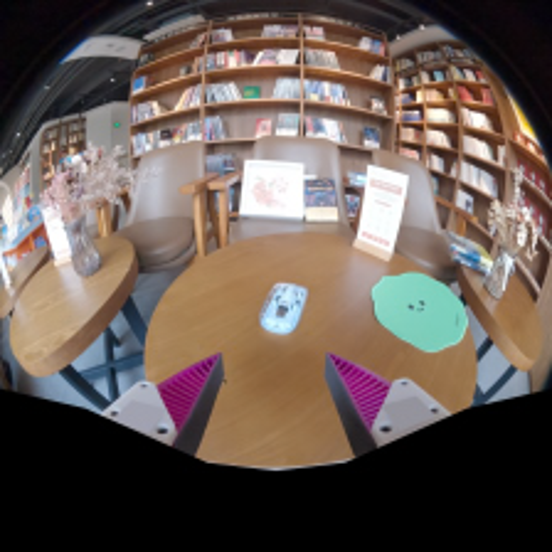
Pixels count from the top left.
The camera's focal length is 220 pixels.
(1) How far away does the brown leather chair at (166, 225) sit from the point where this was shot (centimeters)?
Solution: 91.7
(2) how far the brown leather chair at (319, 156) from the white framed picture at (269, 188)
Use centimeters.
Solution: 31.9
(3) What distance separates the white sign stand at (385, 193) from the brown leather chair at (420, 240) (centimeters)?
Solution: 62.0
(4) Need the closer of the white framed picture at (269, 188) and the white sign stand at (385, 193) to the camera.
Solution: white sign stand
